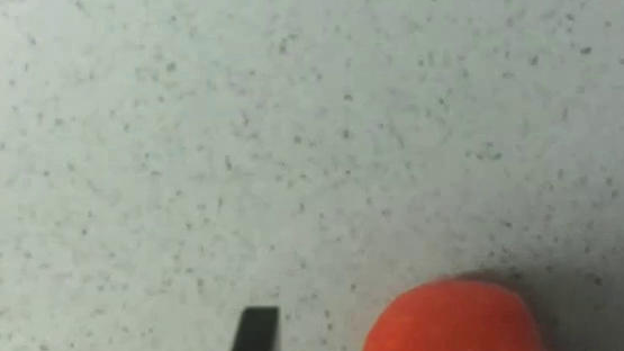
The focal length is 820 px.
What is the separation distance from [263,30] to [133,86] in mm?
41

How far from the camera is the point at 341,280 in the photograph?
24.0cm

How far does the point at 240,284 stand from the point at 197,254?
1.5 centimetres

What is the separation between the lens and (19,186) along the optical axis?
9.70 inches

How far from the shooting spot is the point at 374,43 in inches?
8.89

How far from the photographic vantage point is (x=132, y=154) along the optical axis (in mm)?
240

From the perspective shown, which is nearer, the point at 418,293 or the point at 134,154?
the point at 418,293

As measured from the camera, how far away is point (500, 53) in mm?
222

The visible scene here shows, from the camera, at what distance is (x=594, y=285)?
23.0 cm

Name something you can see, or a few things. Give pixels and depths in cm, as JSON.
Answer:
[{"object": "tabletop", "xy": [62, 142], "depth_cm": 24.2}]

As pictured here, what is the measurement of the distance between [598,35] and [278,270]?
0.110 meters

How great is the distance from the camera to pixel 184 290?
24.7 cm

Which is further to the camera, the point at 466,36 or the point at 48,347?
the point at 48,347

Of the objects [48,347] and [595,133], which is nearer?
[595,133]

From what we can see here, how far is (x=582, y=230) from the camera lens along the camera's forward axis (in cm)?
22.8

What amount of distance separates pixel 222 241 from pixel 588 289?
10.7 cm

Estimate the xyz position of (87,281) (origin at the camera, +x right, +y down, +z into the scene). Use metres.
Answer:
(-0.068, 0.032, 0.250)

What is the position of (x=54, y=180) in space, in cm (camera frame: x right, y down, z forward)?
(-7.5, 0.2, 24.5)
